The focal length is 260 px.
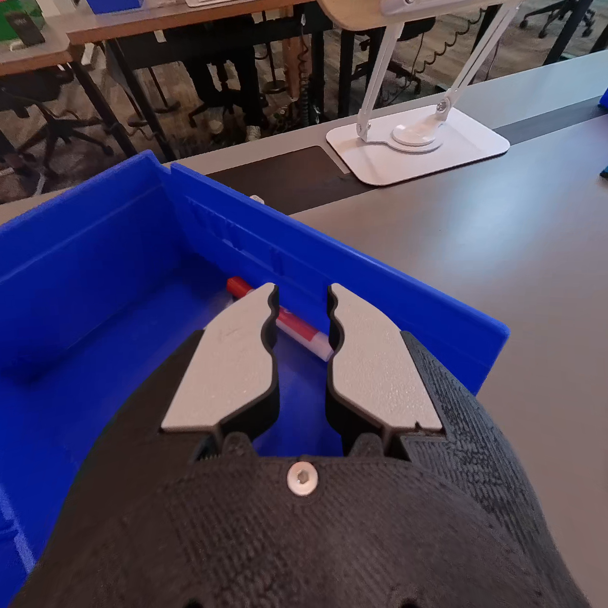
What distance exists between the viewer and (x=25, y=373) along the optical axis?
216 mm

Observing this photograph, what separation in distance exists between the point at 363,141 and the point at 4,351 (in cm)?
46.8

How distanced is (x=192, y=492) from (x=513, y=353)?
24.6 centimetres

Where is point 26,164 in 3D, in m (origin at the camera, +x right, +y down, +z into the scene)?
(-2.022, -1.016, 1.859)

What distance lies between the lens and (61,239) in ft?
0.641

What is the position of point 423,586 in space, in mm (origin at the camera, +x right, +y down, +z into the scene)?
(18, 42, 38)

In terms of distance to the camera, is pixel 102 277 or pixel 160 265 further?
pixel 160 265

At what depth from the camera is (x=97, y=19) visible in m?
1.021

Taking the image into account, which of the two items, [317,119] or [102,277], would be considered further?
[317,119]

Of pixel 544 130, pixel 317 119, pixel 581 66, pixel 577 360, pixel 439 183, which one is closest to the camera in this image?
pixel 577 360

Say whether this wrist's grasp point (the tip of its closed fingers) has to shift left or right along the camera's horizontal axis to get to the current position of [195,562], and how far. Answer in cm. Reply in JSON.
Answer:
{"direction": "left", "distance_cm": 1.7}

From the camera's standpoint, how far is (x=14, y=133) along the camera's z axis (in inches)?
87.08

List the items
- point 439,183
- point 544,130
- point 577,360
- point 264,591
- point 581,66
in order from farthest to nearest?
point 581,66
point 544,130
point 439,183
point 577,360
point 264,591

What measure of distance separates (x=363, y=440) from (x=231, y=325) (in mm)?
60

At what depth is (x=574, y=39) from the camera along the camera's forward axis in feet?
8.122

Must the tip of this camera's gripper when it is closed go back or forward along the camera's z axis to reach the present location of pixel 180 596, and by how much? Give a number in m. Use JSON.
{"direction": "back", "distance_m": 0.107}

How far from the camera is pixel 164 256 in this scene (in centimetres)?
26.5

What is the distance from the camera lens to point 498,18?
0.957ft

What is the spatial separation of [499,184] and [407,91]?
99.69 inches

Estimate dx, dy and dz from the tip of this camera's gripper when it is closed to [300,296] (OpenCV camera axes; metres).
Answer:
(-0.002, 0.003, 0.054)

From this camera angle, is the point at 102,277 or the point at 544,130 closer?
the point at 102,277

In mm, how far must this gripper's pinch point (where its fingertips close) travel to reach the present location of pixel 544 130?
490

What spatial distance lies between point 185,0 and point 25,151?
188.2cm

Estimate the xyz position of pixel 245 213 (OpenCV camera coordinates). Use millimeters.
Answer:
(-41, -63, 178)

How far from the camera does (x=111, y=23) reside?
0.951 m

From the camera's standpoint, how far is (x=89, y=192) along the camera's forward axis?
19.5 cm

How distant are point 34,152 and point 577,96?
3124 mm
